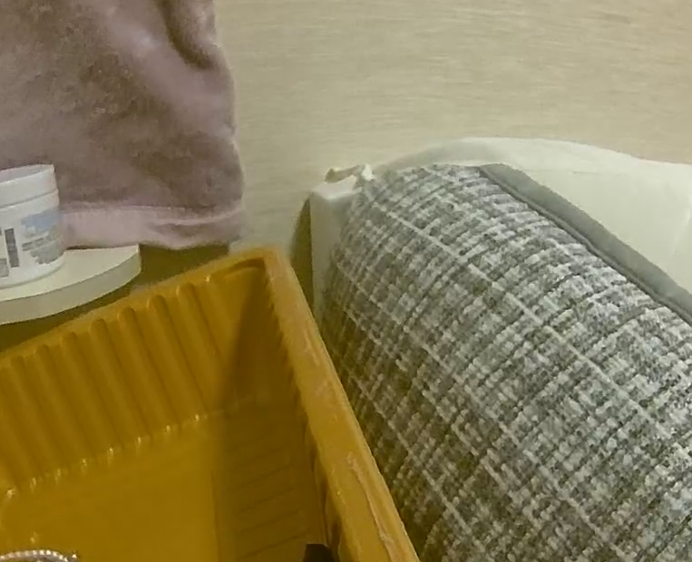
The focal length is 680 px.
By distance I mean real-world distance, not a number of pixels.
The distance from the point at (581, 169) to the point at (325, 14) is 19.7 cm.
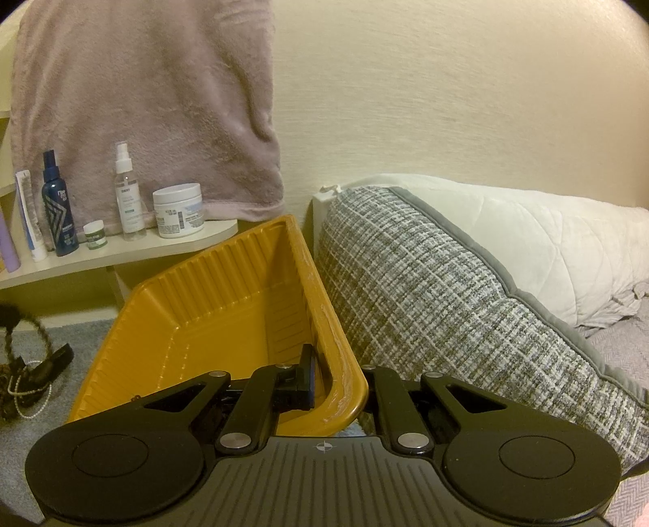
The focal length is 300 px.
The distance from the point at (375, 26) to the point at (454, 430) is 52.1 cm.
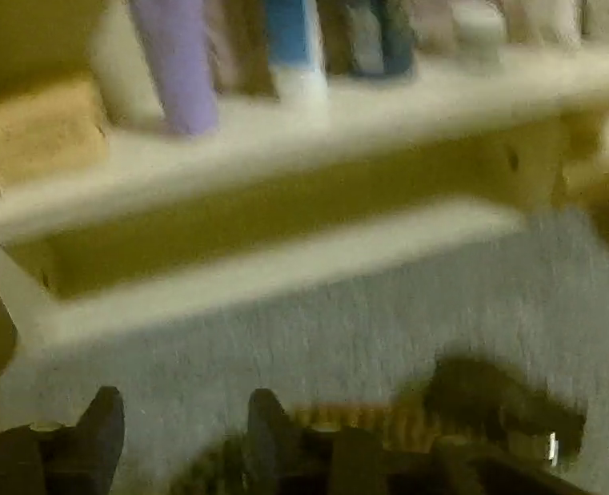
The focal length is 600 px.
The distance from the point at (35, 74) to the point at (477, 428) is 29.3 cm.
